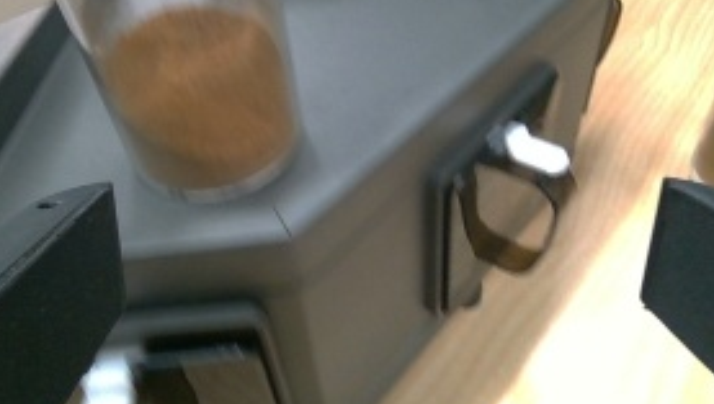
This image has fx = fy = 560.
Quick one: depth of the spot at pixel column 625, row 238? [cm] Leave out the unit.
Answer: 26
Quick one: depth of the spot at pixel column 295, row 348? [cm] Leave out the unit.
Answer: 16
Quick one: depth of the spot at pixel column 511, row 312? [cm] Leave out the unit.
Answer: 23
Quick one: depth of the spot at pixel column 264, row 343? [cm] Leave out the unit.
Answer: 15
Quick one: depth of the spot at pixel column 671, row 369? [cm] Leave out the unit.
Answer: 21
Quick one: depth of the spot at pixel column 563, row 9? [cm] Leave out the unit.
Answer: 22
